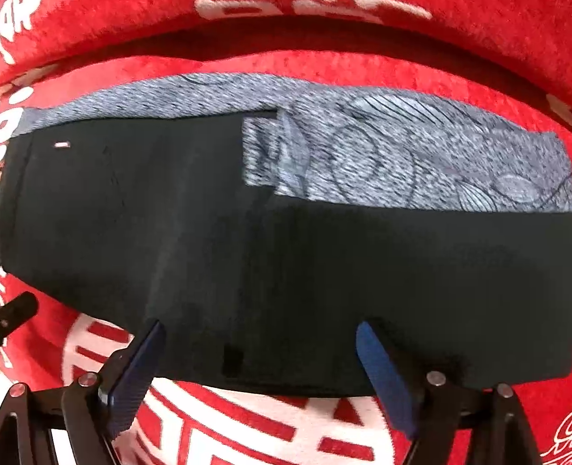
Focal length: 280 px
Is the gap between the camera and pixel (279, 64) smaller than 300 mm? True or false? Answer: true
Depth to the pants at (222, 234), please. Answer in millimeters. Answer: 144
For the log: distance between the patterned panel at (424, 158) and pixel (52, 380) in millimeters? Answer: 368
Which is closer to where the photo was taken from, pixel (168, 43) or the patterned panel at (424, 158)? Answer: patterned panel at (424, 158)
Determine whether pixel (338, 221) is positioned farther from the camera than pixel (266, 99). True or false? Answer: false
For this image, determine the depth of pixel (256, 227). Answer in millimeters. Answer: 139
